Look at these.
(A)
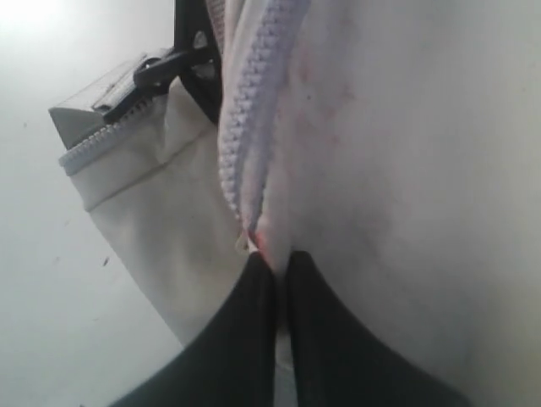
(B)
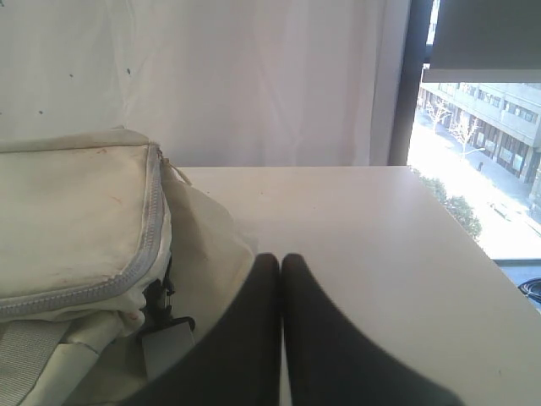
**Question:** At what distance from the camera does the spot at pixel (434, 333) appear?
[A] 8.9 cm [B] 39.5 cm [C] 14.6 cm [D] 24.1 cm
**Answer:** [B]

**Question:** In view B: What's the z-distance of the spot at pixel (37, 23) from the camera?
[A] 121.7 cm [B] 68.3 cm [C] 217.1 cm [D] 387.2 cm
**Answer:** [B]

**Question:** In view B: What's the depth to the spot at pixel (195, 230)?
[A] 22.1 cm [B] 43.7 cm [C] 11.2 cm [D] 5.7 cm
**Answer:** [B]

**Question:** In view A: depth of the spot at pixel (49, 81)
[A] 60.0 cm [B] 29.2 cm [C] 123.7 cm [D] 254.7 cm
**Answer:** [B]

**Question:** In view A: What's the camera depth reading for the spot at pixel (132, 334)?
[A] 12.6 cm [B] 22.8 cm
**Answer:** [B]

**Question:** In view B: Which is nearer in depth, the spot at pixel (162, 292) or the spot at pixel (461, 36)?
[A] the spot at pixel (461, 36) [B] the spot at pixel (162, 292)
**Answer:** [B]

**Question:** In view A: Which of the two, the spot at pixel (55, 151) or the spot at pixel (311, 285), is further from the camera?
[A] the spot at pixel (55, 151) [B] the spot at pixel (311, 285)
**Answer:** [A]

